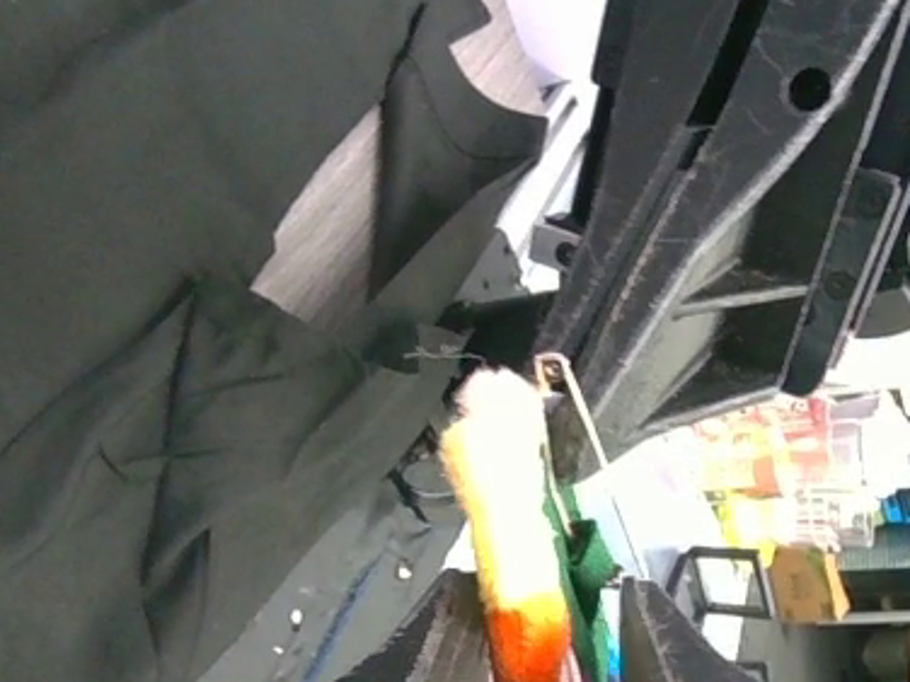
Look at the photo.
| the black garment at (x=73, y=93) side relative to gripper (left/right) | left |
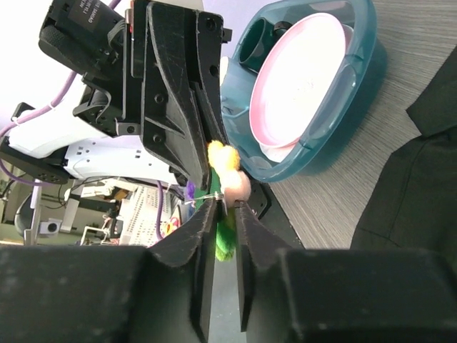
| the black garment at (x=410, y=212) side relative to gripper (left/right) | right |
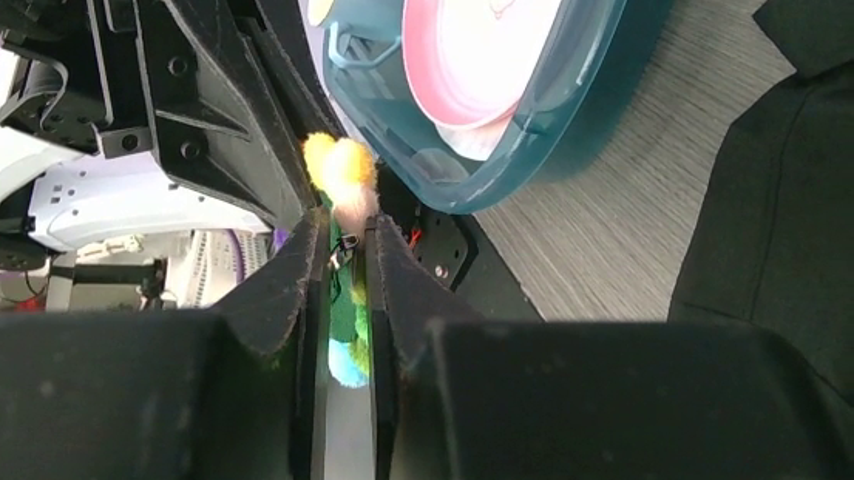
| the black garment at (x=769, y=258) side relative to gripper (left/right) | right |
